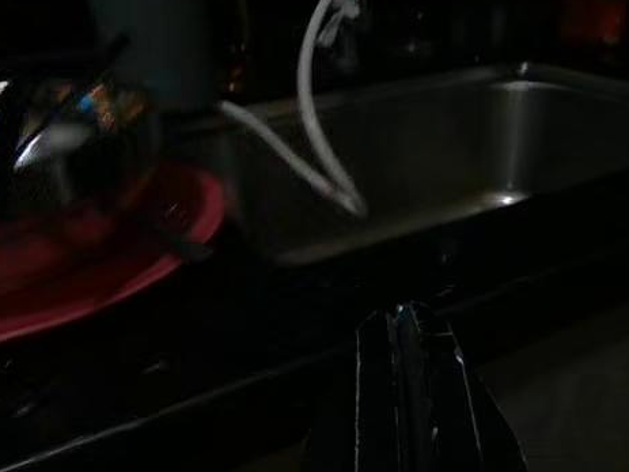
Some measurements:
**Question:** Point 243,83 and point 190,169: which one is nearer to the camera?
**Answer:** point 190,169

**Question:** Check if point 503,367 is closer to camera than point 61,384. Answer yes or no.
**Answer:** No.

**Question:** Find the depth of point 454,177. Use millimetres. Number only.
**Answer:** 776

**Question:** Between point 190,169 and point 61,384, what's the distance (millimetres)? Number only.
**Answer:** 186

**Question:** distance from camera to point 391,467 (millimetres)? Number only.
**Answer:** 68

